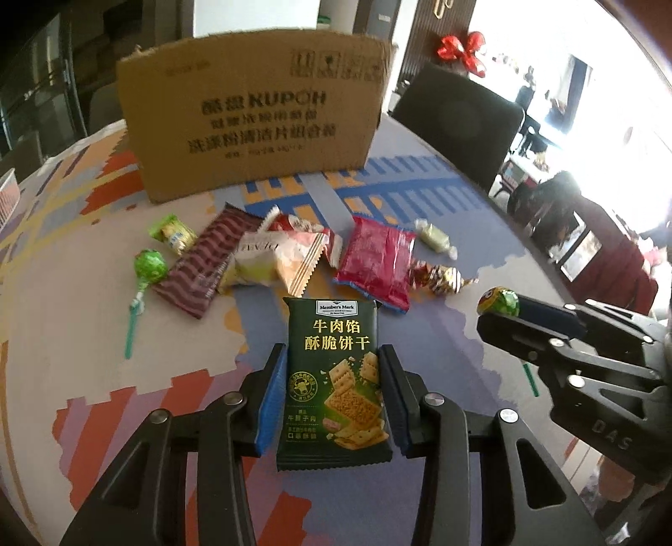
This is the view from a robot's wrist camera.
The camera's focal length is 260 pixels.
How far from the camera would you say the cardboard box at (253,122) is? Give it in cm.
17.6

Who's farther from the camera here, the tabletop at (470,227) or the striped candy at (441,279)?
tabletop

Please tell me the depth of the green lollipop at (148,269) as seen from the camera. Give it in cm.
14.4

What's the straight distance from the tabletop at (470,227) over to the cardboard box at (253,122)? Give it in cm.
23.4

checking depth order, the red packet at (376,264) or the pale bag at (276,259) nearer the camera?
pale bag

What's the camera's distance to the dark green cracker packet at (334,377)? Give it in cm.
11.2

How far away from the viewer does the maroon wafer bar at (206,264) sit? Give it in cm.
16.3

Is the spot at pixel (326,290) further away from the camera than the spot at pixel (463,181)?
no

